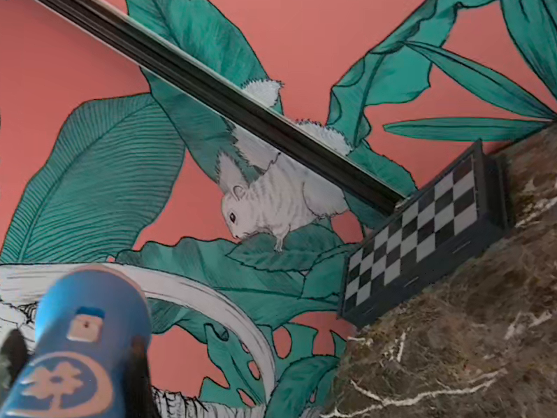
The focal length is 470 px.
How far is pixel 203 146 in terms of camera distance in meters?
0.780

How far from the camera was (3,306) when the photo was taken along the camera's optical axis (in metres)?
0.586

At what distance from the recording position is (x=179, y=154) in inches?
29.86

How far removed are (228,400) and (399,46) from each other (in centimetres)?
49.0

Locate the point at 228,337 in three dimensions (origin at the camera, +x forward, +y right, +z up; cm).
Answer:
(70.8, -7.9, -18.5)

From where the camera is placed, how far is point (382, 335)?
0.657 m

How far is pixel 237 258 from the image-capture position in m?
0.750

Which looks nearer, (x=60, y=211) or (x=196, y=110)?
(x=60, y=211)

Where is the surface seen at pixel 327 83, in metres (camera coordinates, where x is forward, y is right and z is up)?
(0.730, 0.058, 0.157)

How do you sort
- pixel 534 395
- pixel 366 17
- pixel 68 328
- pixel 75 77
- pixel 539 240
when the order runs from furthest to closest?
pixel 75 77, pixel 366 17, pixel 539 240, pixel 534 395, pixel 68 328

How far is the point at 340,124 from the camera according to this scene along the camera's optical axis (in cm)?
78.3

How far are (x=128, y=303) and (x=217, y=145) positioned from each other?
636 millimetres

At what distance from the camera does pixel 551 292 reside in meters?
0.478

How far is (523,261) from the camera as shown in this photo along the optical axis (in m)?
0.529

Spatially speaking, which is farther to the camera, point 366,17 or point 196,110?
point 196,110

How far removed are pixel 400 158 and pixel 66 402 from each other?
2.404 ft

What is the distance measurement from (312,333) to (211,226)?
0.745 feet

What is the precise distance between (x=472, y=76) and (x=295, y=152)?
0.271 m

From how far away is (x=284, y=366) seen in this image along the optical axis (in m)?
0.732

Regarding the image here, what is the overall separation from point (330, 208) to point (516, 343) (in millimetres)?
408

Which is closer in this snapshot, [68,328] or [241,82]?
[68,328]

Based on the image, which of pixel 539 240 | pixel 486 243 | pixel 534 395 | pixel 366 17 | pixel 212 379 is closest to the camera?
pixel 534 395

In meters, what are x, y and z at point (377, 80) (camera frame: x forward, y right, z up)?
(0.693, 0.118, 0.149)
